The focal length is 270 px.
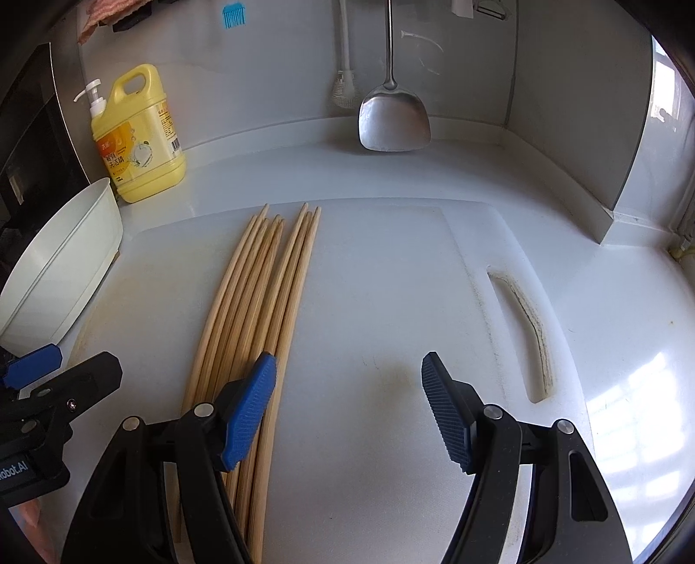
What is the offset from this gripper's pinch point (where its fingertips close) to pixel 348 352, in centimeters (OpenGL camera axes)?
(-0.2, 0.7, -0.9)

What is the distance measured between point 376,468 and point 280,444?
0.045 m

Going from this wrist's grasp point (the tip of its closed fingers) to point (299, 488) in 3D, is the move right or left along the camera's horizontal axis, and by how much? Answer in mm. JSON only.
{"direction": "left", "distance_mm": 23}

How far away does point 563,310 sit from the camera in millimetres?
156

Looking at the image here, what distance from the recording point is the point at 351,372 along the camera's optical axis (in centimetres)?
13.1

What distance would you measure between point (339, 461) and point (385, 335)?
70mm

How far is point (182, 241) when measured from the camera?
212 mm

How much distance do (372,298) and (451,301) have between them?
4.9 centimetres

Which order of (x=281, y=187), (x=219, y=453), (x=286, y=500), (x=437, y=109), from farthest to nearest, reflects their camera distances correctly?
(x=437, y=109), (x=281, y=187), (x=286, y=500), (x=219, y=453)

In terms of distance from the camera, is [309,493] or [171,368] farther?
[171,368]

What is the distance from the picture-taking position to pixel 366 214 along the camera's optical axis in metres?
0.212

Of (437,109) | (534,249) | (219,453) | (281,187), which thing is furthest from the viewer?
(437,109)

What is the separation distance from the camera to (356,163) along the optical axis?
30.2 centimetres

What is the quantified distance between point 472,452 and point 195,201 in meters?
0.357

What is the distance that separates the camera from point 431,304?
15.4 centimetres

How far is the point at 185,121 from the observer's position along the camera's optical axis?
31.0 cm

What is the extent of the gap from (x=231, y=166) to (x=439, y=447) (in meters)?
0.414

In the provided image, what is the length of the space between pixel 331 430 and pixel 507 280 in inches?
5.84

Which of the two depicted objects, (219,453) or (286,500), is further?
(286,500)

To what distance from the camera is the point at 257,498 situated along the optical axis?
3.45 inches

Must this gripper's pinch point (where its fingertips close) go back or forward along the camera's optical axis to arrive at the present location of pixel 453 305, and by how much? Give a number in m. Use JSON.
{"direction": "forward", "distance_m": 0.024}

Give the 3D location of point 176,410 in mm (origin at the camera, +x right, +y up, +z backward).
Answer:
(-97, -64, -117)

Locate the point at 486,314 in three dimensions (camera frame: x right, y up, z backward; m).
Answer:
(0.084, -0.011, -0.148)

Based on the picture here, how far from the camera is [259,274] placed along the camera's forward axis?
0.169 metres

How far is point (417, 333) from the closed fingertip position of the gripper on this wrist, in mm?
42

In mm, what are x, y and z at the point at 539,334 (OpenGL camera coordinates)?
(120, -25, -137)

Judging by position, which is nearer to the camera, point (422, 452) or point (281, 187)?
point (422, 452)
